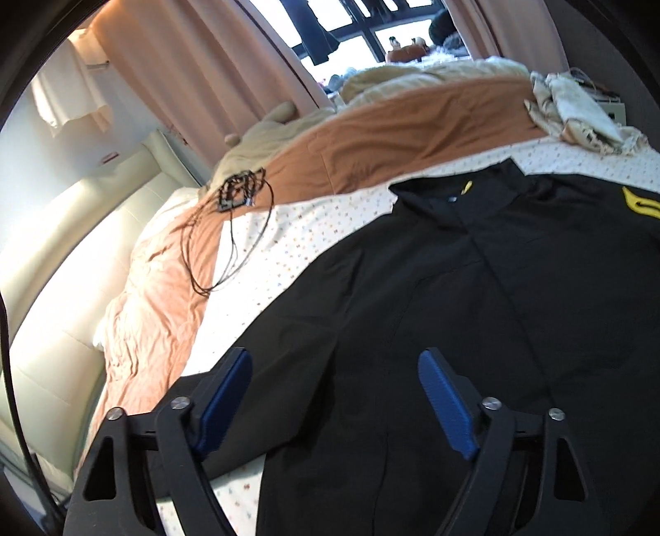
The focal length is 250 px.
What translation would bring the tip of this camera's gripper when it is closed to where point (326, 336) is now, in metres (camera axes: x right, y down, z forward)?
(-0.010, 0.023, 0.158)

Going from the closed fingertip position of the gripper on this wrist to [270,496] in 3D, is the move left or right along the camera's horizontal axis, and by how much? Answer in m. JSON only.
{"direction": "left", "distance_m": 0.061}

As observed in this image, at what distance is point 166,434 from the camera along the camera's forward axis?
0.172ft

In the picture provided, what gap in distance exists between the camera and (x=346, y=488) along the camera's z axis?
0.162 metres

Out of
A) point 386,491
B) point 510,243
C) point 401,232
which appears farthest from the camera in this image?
point 401,232

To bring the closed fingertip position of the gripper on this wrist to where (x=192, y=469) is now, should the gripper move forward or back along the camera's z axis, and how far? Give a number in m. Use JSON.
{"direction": "back", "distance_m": 0.086}

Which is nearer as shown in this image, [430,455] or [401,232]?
[430,455]

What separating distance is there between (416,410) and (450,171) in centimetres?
44.2

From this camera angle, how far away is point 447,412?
0.078 m

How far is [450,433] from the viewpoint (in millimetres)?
72

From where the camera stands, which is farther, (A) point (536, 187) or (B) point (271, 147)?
(B) point (271, 147)

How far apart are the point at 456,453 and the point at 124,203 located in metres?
1.443

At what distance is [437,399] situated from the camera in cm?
8.9

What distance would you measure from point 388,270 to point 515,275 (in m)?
0.160

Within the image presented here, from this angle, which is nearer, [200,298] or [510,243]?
[510,243]

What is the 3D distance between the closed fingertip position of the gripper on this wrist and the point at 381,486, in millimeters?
132

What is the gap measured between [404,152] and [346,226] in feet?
0.820

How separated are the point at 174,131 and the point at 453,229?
1.664m

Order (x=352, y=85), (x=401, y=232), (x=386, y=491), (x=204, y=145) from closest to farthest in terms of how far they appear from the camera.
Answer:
(x=386, y=491), (x=401, y=232), (x=352, y=85), (x=204, y=145)

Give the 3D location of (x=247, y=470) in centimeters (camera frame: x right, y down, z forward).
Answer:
(-9.6, 20.5, 21.4)

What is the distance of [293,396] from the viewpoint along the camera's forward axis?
0.240 metres

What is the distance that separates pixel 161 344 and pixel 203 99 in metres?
1.341

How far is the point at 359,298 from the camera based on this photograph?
312 millimetres

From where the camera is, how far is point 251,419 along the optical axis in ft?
0.797

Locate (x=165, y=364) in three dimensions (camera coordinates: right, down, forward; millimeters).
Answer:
(-374, 178, 454)

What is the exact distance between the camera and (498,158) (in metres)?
0.394

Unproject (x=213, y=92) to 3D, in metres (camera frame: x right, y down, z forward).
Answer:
(-0.676, -1.078, 1.001)
